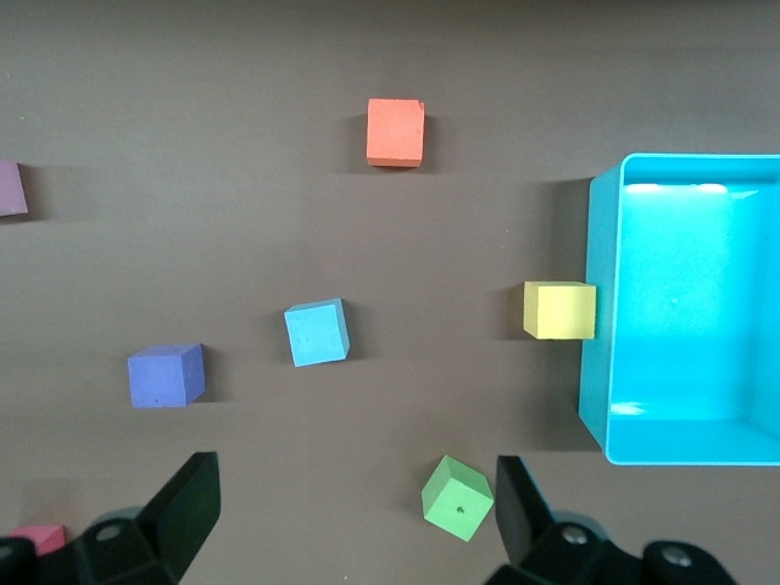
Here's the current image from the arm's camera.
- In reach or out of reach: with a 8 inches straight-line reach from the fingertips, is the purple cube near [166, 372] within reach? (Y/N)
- N.
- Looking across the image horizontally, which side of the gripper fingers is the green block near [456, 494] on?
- Right.
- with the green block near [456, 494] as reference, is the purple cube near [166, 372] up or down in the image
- Up.
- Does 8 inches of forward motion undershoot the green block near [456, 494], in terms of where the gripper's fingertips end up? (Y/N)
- Y.
